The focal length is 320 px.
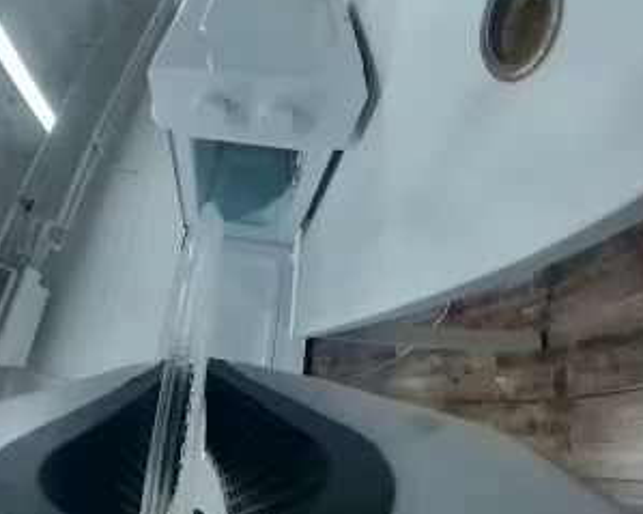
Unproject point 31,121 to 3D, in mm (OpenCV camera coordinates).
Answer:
(-3158, -1525, 2448)

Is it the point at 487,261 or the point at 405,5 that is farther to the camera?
the point at 405,5

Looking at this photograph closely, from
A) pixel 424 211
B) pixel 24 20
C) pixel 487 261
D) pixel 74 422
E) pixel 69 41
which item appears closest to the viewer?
pixel 74 422

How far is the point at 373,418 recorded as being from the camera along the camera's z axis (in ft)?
0.28

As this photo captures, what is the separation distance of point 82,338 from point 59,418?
151.84 inches

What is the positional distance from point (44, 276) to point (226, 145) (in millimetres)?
3615

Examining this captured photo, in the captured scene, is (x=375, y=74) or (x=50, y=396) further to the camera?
(x=375, y=74)

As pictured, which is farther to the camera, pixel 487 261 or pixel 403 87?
pixel 403 87

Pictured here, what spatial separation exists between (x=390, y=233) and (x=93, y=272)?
380.8 cm

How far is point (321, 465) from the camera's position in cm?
6.9

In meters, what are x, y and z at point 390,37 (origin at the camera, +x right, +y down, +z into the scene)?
(0.088, -0.225, 0.317)

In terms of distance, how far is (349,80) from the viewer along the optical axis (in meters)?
0.33

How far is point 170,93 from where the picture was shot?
300 millimetres

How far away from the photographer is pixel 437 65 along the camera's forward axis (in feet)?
0.77

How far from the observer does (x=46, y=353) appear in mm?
2696

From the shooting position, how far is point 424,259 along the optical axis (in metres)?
0.24

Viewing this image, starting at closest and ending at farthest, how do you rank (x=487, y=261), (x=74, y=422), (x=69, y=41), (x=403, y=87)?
(x=74, y=422), (x=487, y=261), (x=403, y=87), (x=69, y=41)

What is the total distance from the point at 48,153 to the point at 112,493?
159.43 inches

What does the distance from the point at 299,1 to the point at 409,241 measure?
38.1cm

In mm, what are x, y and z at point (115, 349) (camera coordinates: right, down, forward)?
(-2119, 1083, 2985)

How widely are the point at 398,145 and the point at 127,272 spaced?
3.67 metres

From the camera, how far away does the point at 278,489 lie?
81 mm

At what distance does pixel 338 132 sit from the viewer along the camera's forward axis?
37.7cm
